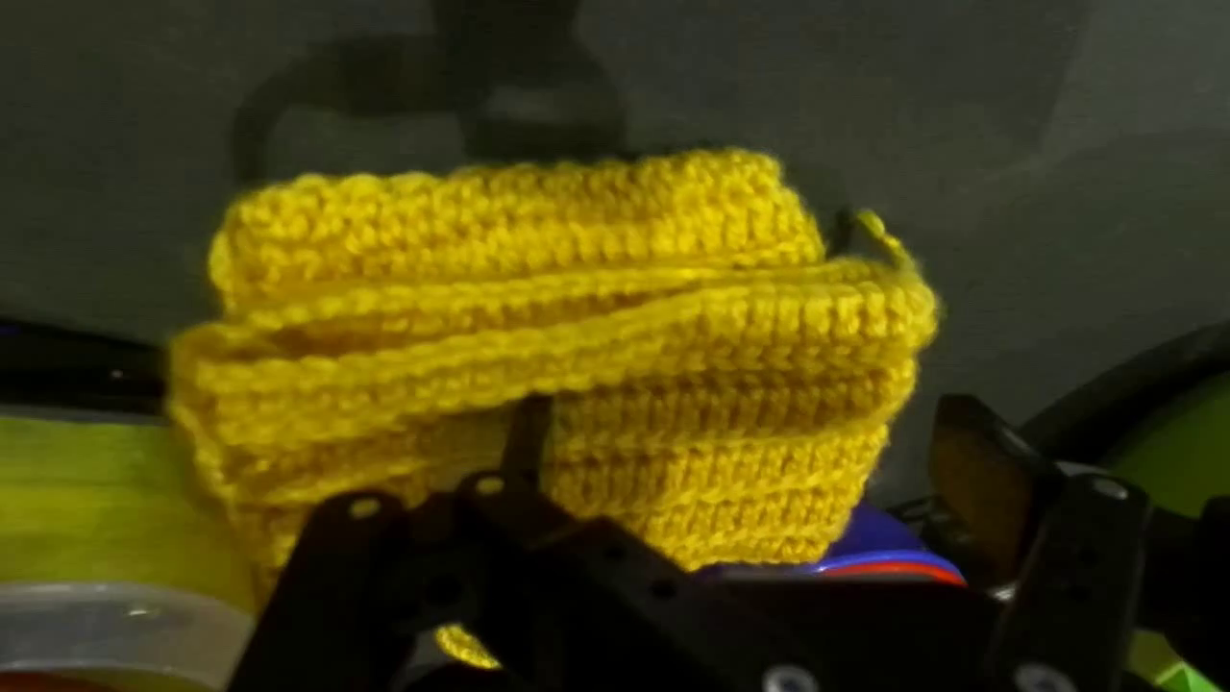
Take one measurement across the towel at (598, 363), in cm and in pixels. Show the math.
Physical size ≈ 16.3 cm
Edge pixels: (168, 387), (927, 346)
Size in the image = √((927 − 168)² + (387 − 346)²) = 760 px
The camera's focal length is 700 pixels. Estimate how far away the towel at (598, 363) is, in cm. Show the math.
Depth = focal length × physical size / size in the image = 700 × 16.3 / 760 = 15.0 cm
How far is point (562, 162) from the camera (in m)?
0.161
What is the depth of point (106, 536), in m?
0.147
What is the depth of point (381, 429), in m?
0.141
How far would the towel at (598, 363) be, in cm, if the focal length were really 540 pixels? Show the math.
Depth = focal length × physical size / size in the image = 540 × 16.3 / 760 = 11.6 cm
